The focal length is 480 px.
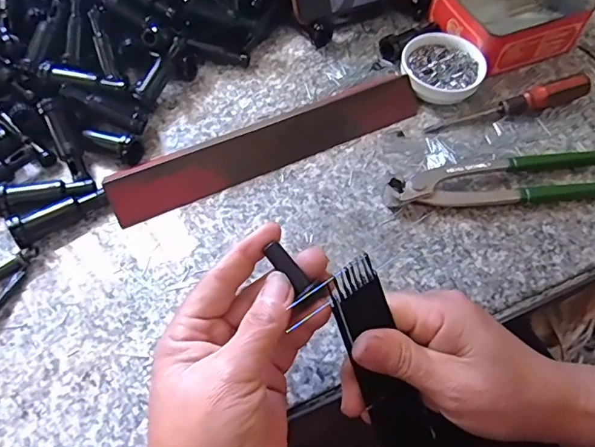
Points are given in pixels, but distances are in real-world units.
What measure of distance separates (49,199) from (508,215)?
34.6 cm

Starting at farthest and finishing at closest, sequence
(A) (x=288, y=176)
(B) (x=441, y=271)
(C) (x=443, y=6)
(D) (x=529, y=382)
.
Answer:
(C) (x=443, y=6) > (A) (x=288, y=176) > (B) (x=441, y=271) > (D) (x=529, y=382)

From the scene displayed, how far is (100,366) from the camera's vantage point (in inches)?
12.36

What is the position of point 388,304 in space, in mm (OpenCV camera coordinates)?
(49, 43, 262)

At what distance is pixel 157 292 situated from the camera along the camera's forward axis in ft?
1.11

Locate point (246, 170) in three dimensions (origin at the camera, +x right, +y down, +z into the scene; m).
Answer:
(-0.040, -0.042, 0.380)

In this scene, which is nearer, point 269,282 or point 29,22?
point 269,282

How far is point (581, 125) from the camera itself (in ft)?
1.37

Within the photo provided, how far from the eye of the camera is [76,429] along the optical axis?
297 mm

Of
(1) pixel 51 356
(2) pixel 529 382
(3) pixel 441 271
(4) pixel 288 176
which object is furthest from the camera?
(4) pixel 288 176

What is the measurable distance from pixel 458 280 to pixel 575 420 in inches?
4.57

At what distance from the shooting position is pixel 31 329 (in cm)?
32.4

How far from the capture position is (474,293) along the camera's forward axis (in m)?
0.34

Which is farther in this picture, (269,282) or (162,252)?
(162,252)

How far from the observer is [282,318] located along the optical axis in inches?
9.45

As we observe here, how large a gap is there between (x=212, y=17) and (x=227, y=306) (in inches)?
11.31

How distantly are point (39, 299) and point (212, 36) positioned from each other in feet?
0.86

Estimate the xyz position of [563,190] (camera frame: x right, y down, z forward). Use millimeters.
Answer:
(212, -26, 376)

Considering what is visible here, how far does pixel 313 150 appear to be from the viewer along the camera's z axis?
0.40 metres

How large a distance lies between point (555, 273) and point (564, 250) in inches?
0.84

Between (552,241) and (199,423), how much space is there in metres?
0.29

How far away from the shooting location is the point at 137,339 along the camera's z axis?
1.054 ft

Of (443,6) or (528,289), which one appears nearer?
(528,289)
